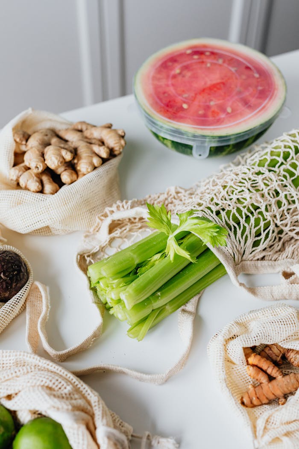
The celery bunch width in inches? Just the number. 3.6
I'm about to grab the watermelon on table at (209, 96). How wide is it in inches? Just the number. 8.2
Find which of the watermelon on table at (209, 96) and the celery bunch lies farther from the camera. watermelon on table
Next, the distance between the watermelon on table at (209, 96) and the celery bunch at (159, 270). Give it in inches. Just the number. 10.9
